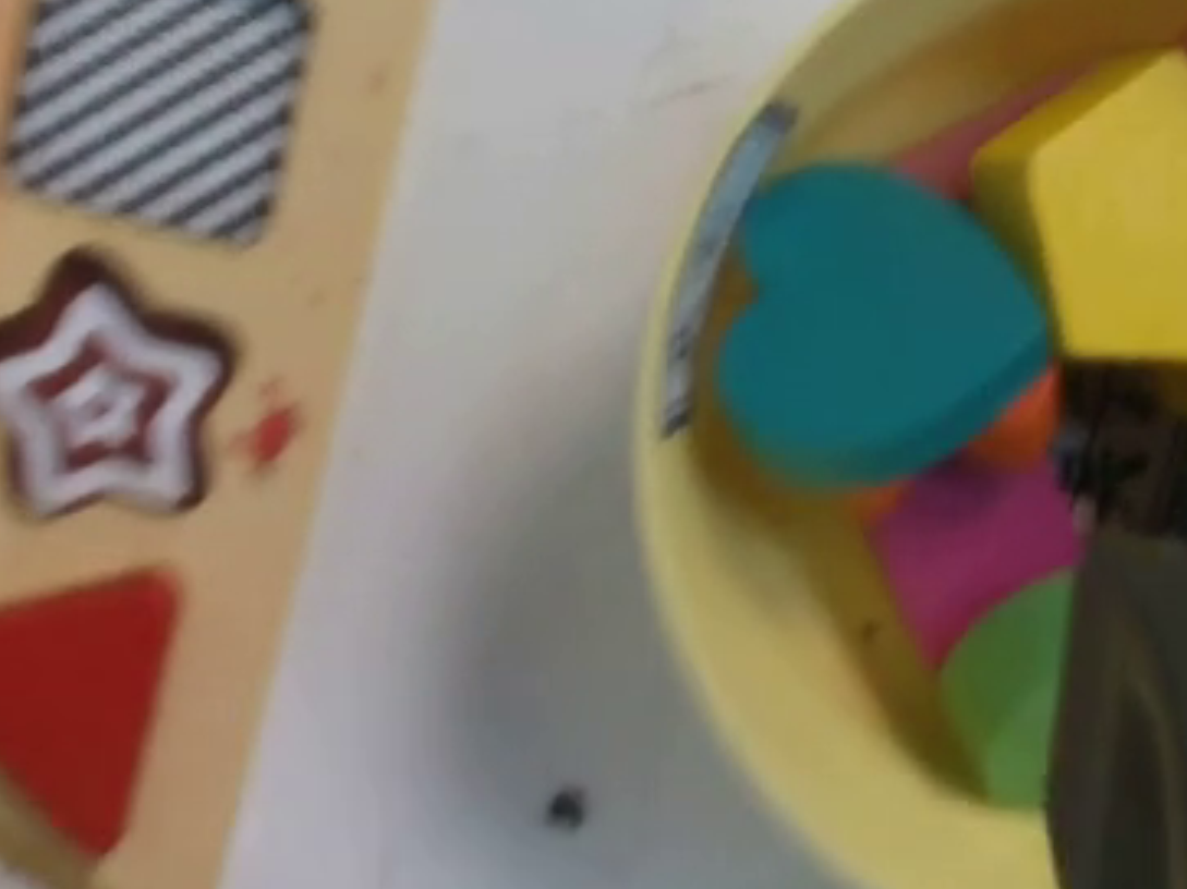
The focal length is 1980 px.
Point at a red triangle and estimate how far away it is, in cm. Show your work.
Pixel: (50, 678)
Edges: (28, 601), (90, 852)
Apparent size = √((90 - 28)² + (852 - 601)²) = 259 px
Actual size ≈ 3.1 cm
Distance from the camera = focal length × actual size / apparent size = 1980 × 3.1 / 259 = 23.7 cm
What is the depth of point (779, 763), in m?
0.208
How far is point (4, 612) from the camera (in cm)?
24.1
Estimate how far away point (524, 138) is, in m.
0.245
